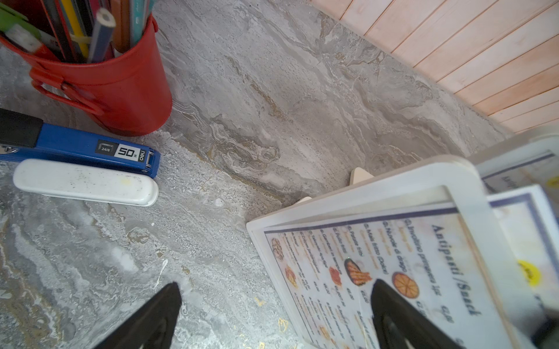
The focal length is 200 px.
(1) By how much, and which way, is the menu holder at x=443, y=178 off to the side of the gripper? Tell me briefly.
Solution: It comes to 6.6 cm right.
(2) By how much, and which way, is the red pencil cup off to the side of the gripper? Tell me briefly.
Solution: It comes to 12.6 cm left.
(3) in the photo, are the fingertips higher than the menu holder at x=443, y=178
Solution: No.
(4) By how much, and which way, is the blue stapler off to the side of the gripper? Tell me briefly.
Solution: It comes to 19.7 cm left.
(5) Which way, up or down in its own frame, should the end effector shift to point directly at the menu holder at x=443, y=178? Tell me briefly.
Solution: Go up.
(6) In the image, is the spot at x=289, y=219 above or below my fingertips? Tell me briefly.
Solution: In the image, the spot at x=289, y=219 is above the fingertips.
